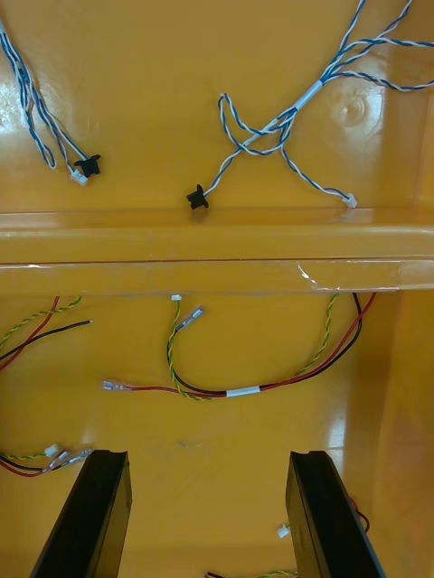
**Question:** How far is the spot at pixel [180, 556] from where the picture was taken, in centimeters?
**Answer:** 28.7 centimeters

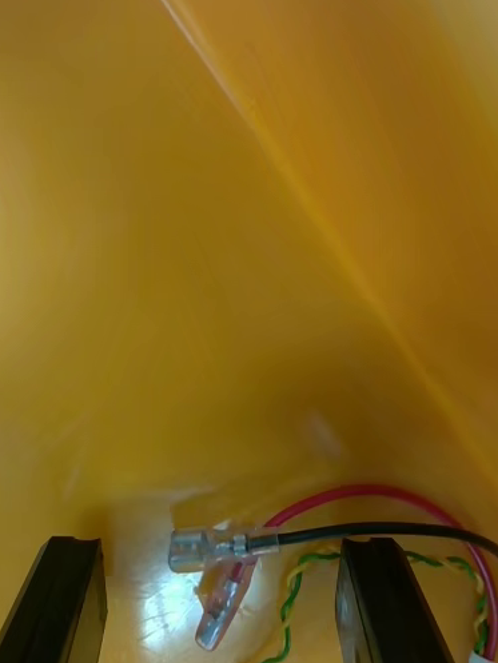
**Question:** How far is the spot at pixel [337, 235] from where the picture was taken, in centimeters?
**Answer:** 9.1 centimeters

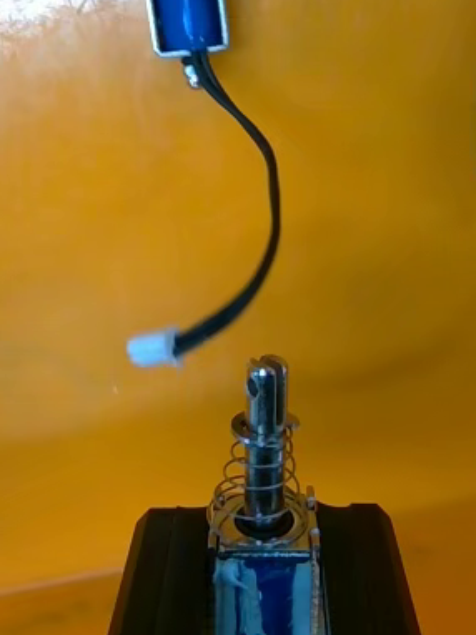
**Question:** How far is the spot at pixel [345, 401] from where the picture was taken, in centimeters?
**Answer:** 18.4 centimeters

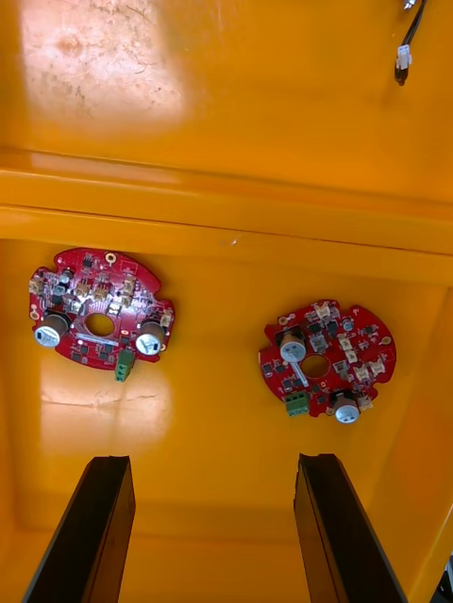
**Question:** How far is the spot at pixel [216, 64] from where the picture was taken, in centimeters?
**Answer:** 20.0 centimeters

